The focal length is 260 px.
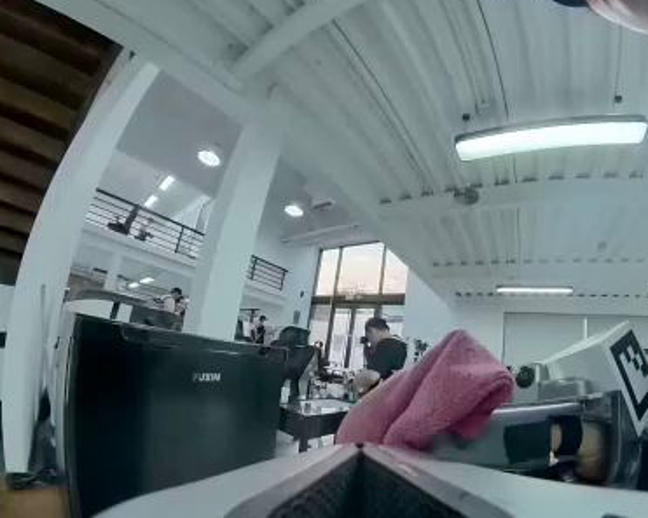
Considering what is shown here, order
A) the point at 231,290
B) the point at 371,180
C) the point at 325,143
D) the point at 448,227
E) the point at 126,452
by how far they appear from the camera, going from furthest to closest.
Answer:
the point at 448,227
the point at 371,180
the point at 325,143
the point at 231,290
the point at 126,452

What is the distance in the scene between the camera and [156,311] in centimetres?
152.7

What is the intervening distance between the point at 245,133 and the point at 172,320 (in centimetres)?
135.4

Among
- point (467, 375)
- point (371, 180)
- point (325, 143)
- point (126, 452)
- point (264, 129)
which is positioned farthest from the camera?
point (371, 180)

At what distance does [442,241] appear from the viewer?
137.90 inches

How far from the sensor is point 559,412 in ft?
0.31

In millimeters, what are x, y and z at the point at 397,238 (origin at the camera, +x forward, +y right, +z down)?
(3309, 922, -284)

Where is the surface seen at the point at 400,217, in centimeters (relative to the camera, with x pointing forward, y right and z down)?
(287.8, 83.7, -48.1)

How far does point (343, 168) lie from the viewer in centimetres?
243.4

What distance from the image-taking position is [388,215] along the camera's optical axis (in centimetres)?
292.5

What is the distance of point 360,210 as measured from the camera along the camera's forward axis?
108.38 inches

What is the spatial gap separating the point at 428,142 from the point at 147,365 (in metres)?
2.30

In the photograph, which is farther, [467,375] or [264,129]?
[264,129]

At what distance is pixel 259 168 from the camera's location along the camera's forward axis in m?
1.70

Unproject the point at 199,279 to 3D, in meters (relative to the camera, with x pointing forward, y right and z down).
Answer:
(1.457, -0.706, 0.101)

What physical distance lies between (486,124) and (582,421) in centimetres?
218.0

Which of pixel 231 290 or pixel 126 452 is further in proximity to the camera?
pixel 231 290

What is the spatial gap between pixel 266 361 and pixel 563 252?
4.09 metres

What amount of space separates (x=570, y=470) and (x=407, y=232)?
3.56 metres

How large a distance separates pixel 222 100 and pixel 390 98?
1124 mm

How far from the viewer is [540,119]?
144.8 cm

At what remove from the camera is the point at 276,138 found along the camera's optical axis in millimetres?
1839

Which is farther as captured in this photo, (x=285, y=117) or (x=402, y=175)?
(x=402, y=175)
